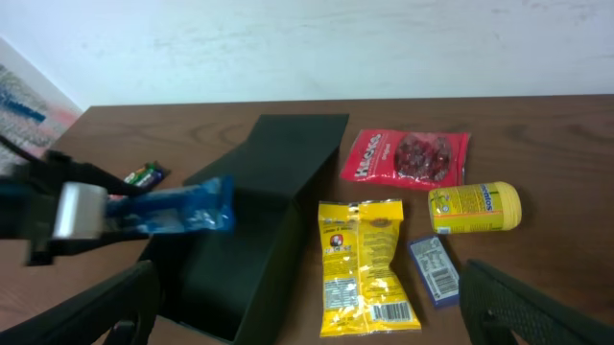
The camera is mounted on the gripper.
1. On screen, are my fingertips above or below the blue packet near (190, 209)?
Below.
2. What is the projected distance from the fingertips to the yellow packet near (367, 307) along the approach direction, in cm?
~17.8 centimetres.
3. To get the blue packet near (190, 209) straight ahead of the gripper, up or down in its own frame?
Down.
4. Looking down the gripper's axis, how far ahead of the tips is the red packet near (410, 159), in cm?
~34.0 centimetres.
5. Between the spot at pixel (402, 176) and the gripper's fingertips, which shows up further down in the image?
The gripper's fingertips.
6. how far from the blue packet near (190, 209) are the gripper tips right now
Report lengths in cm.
~25.0 centimetres.
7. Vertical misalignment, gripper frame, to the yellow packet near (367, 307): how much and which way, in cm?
Down 20.9 centimetres.
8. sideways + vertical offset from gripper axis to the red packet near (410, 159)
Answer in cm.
Right 14.9 centimetres and down 9.8 centimetres.
